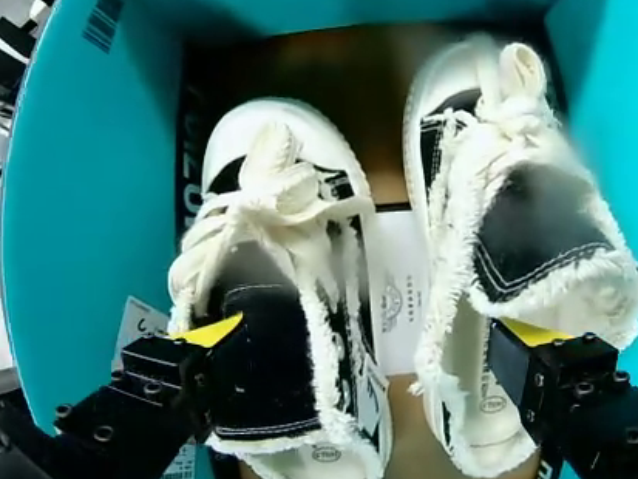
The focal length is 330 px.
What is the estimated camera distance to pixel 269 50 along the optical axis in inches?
8.35

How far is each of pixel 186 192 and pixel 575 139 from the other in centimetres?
25.0

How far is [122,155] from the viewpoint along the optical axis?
143 mm

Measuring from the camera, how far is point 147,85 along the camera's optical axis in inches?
6.20

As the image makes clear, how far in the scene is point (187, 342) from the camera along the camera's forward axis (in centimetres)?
9.0

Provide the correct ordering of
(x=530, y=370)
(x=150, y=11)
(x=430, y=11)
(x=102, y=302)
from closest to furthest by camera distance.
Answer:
(x=530, y=370) → (x=102, y=302) → (x=150, y=11) → (x=430, y=11)

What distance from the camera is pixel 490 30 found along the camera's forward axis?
0.18m

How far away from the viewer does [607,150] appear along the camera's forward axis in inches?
4.76

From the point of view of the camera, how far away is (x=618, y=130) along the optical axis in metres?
0.11

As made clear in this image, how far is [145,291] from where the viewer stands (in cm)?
15.6

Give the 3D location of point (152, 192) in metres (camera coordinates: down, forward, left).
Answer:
(-0.024, 0.166, 0.095)

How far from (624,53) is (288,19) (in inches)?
8.46

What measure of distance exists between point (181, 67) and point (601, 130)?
26.9cm

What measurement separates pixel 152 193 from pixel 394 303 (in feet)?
0.53

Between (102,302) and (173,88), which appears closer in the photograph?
(102,302)

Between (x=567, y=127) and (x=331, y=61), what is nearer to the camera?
(x=567, y=127)

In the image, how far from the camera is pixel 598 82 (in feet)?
0.38

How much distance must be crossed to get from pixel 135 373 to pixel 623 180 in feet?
0.73

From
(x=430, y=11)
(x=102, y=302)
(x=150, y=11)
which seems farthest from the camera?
(x=430, y=11)

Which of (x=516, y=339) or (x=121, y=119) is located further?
(x=121, y=119)

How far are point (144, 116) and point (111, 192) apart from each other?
0.05 metres

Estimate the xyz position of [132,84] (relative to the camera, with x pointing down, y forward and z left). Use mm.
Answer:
(-81, 145, 108)

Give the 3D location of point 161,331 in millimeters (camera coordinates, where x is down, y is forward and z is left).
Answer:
(52, 162, 89)
